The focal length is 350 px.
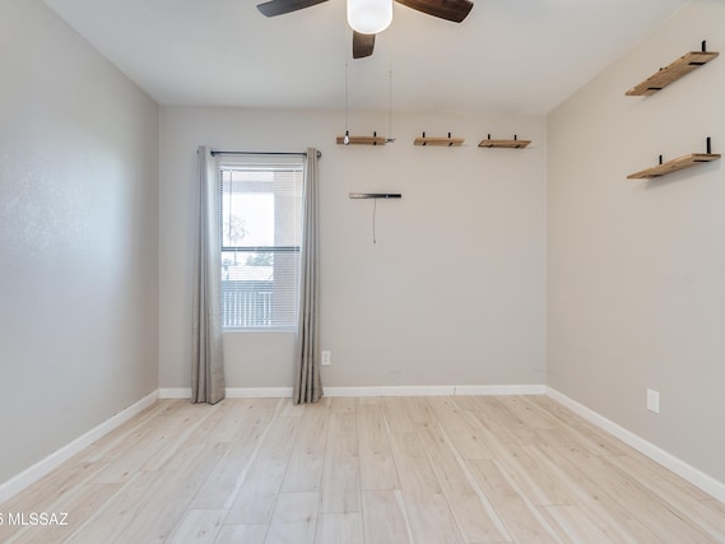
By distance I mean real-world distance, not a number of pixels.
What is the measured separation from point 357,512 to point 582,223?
266 cm

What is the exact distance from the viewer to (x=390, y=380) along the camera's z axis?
3.27 meters

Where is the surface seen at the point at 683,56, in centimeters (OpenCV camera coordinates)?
(171, -115, 185)

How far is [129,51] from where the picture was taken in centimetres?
241

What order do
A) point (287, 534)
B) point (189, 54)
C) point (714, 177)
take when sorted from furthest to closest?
1. point (189, 54)
2. point (714, 177)
3. point (287, 534)

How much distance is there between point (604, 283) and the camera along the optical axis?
8.51 ft

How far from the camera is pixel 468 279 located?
3.32 metres

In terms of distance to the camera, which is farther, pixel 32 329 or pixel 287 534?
pixel 32 329

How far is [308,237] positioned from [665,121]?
2611 millimetres

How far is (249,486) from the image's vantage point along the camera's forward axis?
1.90 m

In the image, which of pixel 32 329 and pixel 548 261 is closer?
pixel 32 329

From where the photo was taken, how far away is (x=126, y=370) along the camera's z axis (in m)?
2.74

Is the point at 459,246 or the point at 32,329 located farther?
the point at 459,246

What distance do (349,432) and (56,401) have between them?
5.96 ft

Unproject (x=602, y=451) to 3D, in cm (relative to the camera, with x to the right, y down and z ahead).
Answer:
(155, 116, 225)

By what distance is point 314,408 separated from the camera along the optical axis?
9.81 ft

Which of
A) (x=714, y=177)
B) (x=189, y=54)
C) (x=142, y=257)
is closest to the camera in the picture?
(x=714, y=177)

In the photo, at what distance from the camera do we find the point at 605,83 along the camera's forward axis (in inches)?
102

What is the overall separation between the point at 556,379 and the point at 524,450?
116 centimetres

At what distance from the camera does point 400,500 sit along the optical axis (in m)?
1.77

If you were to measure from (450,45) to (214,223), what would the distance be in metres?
2.33

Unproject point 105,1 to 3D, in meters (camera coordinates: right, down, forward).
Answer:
(-1.45, -1.52, 1.97)

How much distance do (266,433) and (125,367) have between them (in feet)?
4.08
